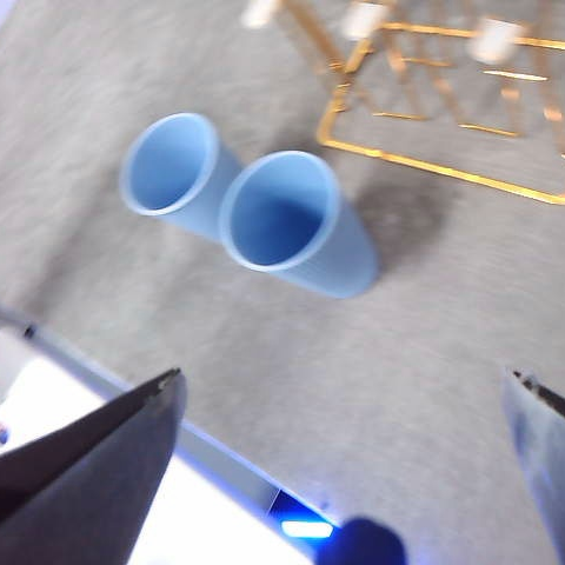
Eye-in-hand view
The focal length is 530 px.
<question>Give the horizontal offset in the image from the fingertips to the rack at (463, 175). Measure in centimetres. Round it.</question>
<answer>right: 8</answer>
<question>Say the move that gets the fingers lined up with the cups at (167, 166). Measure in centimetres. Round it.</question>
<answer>left: 15 and up: 0</answer>
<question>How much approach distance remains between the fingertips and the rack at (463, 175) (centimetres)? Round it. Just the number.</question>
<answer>30</answer>
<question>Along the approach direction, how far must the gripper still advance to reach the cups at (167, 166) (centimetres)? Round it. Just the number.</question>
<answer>32</answer>
